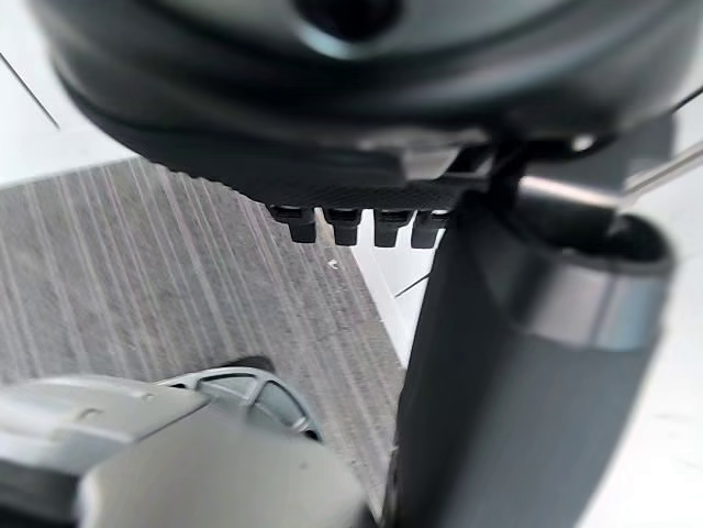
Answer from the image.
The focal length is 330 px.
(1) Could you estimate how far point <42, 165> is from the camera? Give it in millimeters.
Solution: 515 millimeters
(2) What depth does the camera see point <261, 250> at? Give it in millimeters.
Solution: 593 millimeters
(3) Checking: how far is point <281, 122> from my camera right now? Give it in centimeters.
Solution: 4.9 centimeters
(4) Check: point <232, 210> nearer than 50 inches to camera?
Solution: yes
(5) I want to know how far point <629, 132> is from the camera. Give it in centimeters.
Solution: 4.5 centimeters
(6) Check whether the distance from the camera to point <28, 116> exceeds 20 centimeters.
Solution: yes
